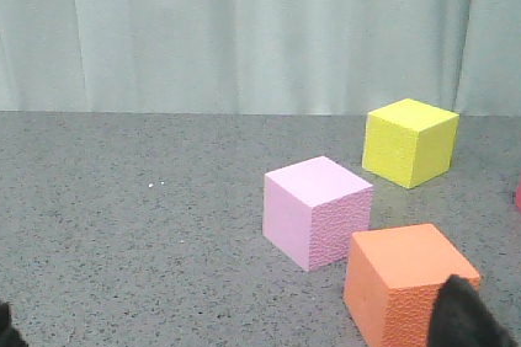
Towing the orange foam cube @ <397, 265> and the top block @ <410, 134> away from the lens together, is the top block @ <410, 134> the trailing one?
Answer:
no
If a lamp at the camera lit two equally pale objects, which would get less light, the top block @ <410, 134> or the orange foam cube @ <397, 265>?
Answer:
the top block
